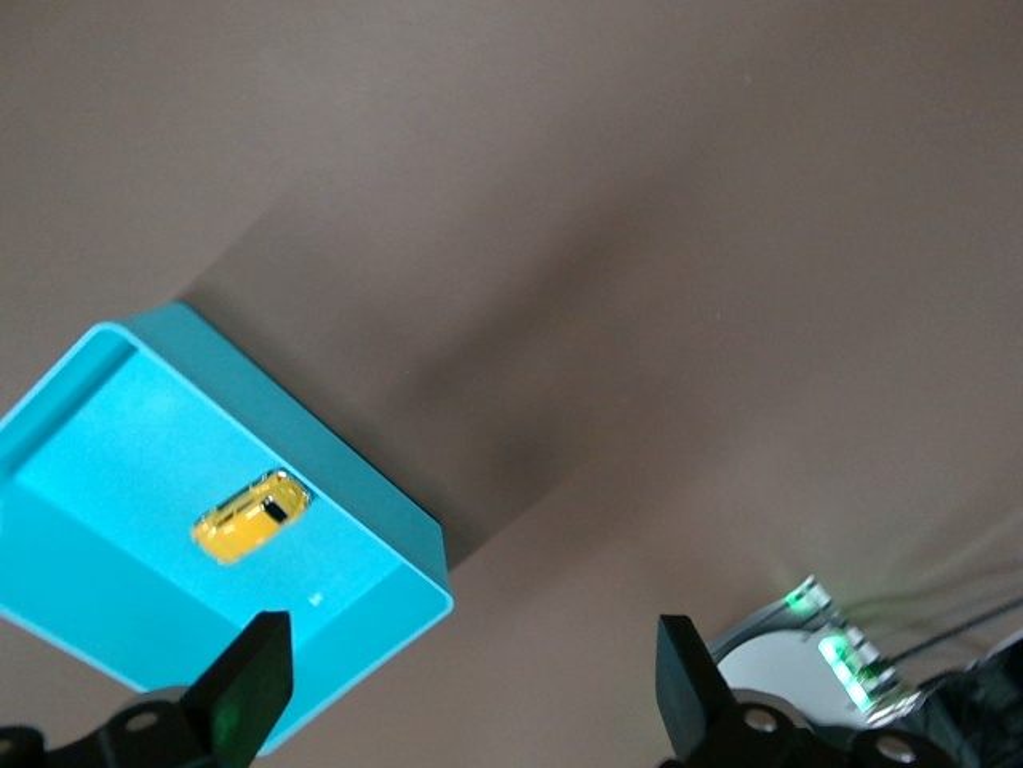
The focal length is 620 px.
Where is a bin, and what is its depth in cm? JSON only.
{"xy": [370, 488], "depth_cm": 50.9}
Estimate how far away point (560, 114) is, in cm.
45.1
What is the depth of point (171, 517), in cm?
54.6
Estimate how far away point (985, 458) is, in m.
0.615
